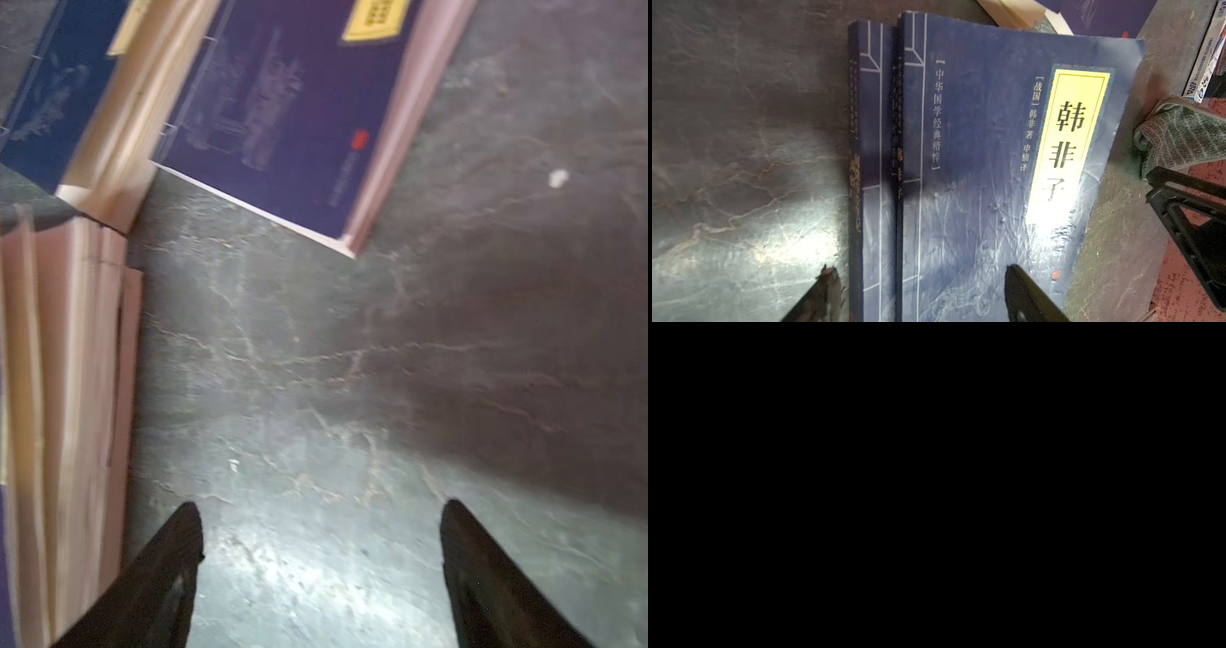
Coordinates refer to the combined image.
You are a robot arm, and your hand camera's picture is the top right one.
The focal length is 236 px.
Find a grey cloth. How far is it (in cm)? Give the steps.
Location: (1189, 134)
Edge pixels: (1177, 95), (1196, 164)
Size in pixels = √((1196 − 1177)² + (164 − 95)²) = 72 px
True size ≈ 9.4 cm
Depth = focal length × true size ÷ size in pixels = 236 × 9.4 ÷ 72 = 30.8 cm
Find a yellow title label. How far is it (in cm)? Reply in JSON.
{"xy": [1067, 139], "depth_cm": 13.5}
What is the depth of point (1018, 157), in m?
0.13
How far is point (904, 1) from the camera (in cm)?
13.3
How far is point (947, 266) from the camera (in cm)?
12.1
